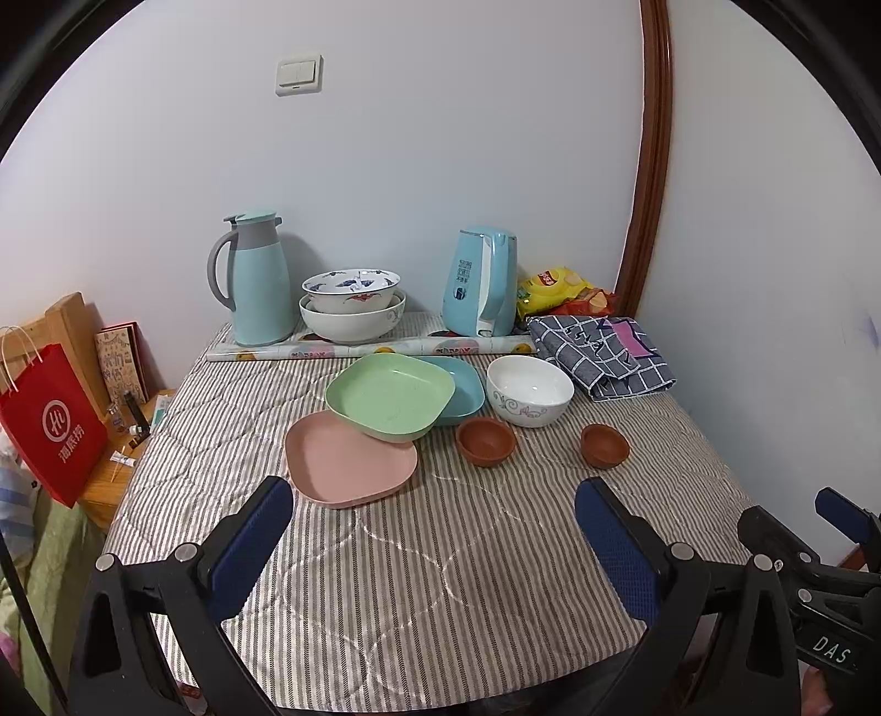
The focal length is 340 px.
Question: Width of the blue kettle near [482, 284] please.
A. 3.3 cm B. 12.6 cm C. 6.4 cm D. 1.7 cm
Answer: B. 12.6 cm

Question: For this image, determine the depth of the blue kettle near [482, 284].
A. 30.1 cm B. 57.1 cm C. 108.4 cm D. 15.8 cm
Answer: B. 57.1 cm

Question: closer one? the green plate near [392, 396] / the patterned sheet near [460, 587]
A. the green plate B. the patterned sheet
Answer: B. the patterned sheet

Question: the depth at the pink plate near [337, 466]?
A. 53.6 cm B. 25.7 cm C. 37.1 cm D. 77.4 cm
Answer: C. 37.1 cm

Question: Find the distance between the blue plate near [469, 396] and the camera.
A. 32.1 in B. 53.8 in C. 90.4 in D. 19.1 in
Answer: D. 19.1 in

